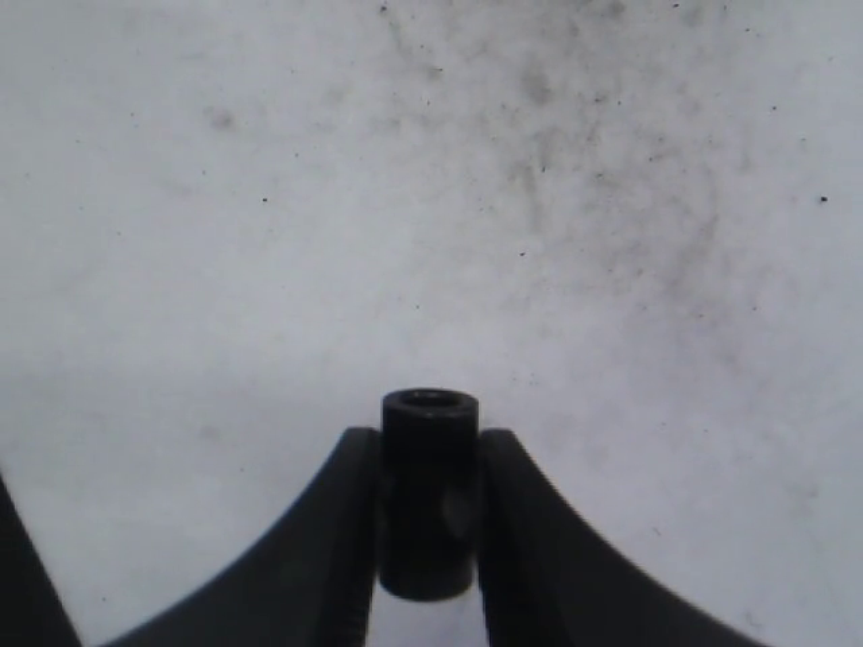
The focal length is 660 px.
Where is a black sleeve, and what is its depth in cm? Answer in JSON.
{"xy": [429, 491], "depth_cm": 10.6}
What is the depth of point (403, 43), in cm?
27.8
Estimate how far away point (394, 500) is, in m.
0.108
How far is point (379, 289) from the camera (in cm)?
27.1
